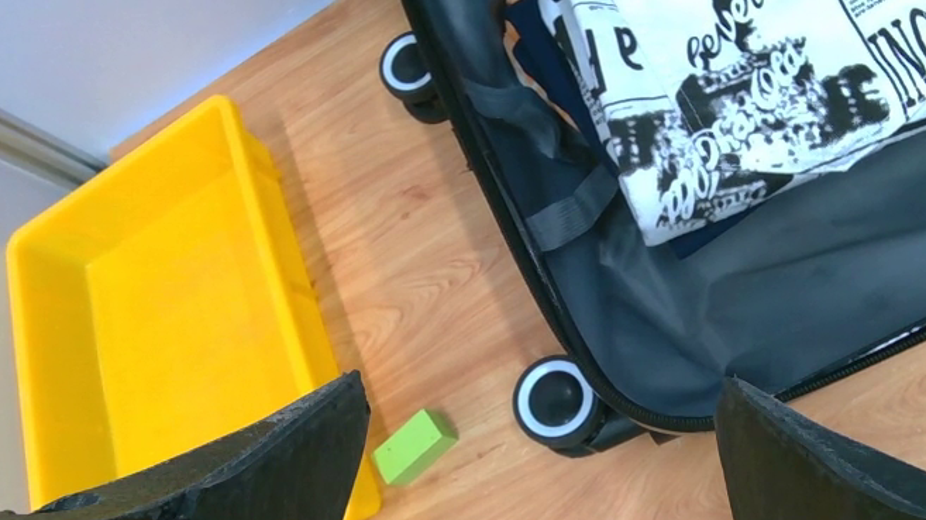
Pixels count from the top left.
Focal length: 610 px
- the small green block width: 1.3 inches
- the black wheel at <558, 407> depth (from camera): 13.5 inches
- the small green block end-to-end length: 2.1 inches
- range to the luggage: 12.3 inches
